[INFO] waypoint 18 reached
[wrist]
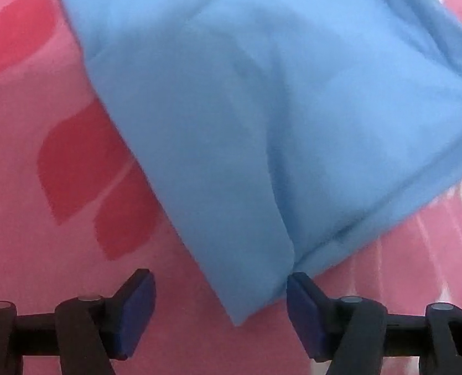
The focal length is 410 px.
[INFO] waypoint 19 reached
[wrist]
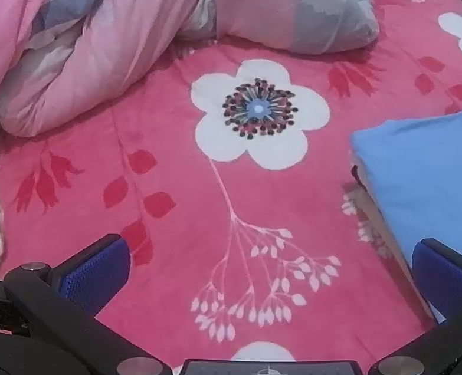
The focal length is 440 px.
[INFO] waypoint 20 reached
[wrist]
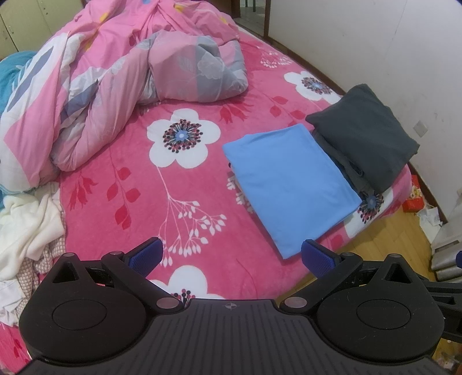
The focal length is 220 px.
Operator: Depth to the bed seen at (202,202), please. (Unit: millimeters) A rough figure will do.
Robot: 564 millimetres
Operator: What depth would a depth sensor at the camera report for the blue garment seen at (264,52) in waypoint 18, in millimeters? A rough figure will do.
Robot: 210 millimetres
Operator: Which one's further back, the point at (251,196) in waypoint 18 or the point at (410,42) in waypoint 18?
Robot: The point at (410,42) in waypoint 18
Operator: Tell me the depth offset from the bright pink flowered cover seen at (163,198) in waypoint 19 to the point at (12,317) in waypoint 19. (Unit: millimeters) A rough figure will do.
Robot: -591 millimetres
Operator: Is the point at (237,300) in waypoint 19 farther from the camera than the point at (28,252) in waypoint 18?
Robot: Yep
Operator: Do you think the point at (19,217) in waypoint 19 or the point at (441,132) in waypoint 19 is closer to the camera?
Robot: The point at (441,132) in waypoint 19
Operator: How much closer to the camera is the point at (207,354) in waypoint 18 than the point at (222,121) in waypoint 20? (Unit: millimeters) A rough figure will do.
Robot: 517 millimetres
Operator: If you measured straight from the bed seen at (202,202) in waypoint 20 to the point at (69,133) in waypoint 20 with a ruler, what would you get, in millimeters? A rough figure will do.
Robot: 510 millimetres
